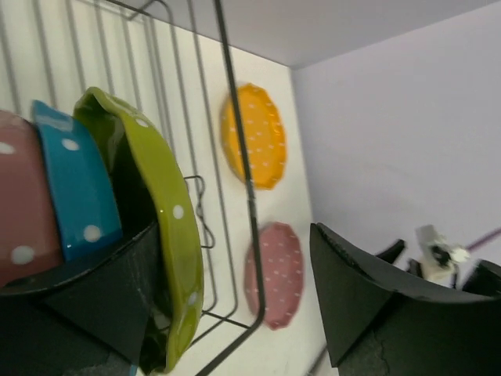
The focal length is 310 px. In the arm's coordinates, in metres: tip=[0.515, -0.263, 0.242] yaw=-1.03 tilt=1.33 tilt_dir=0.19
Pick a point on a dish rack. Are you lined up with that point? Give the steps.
Dish rack: at (129, 19)
Where the gripper would land if it went straight down: (47, 244)
Gap right in the image ≈ 0.037 m
Gap up in the image ≈ 0.271 m
Image right, in the arm's axes = (cos(yaw), sin(yaw)) = (cos(-1.03), sin(-1.03)) = (0.515, -0.857)
Image up, in the arm's axes = (-sin(yaw), cos(yaw)) = (0.857, 0.515)
Move = gap right × image right + gap up × image up = 0.037 × (0.515, -0.857) + 0.271 × (0.857, 0.515) = (0.251, 0.108) m
New position = tip + move = (0.515, -0.263) + (0.251, 0.108) = (0.766, -0.155) m
Distance to move = √(0.251² + 0.108²) = 0.273 m
Lined up (within 0.02 m)? 0.273 ≥ 0.02, so no
